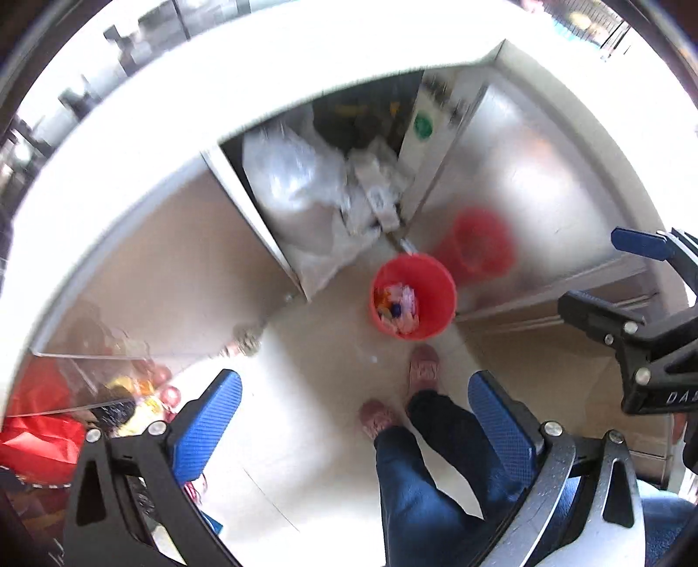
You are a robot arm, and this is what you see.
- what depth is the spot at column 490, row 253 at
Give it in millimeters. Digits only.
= 480
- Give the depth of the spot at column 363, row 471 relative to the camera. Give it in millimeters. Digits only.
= 775
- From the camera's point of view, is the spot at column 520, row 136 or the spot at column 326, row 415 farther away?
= spot at column 326, row 415
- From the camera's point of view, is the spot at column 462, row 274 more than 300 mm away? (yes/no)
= Yes
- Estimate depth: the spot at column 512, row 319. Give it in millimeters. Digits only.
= 520
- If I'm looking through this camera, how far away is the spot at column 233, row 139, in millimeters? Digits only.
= 359
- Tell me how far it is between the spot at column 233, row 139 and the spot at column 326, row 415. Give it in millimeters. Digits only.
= 803
